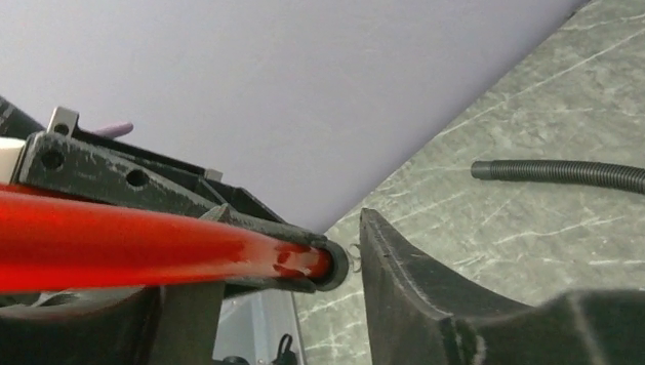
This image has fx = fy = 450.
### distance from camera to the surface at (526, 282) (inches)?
18.8 inches

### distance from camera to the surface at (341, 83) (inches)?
25.7 inches

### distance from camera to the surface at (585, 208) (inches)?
18.7 inches

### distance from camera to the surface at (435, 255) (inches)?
22.8 inches

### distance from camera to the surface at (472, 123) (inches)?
26.0 inches

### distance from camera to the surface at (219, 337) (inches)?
31.9 inches

